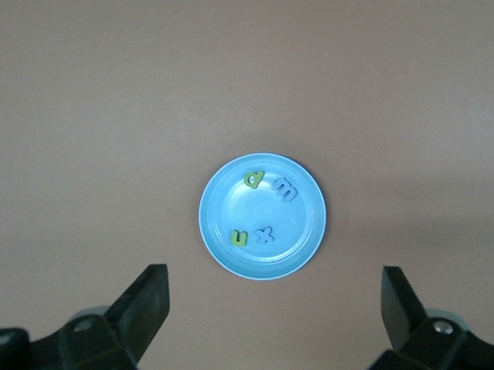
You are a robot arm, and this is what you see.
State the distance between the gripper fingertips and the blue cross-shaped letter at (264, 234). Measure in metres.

0.430 metres

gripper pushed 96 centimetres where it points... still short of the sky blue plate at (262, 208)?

no

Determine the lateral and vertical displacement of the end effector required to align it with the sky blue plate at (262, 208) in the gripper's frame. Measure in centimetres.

left by 4.8 centimetres, then down by 7.1 centimetres

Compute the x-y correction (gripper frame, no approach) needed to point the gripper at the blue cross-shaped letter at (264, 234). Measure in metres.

left by 0.044 metres, then down by 0.111 metres

